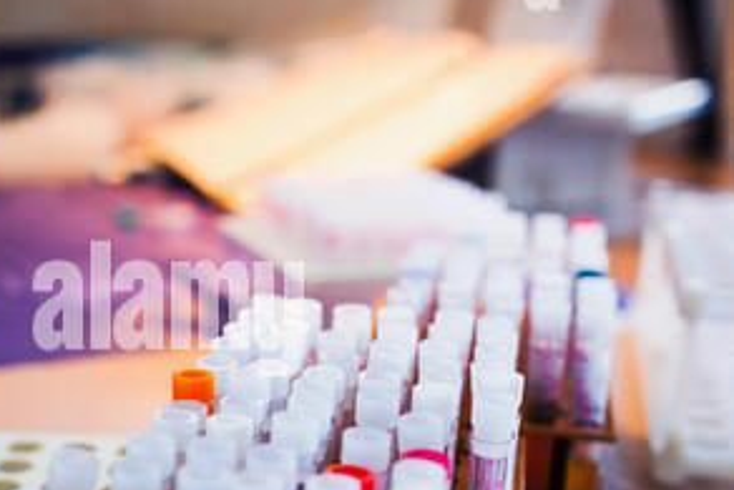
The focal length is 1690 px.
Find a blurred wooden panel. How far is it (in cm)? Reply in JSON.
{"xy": [302, 109], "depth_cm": 129.5}
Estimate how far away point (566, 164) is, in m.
1.251
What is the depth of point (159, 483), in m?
0.524
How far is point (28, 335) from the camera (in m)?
0.953
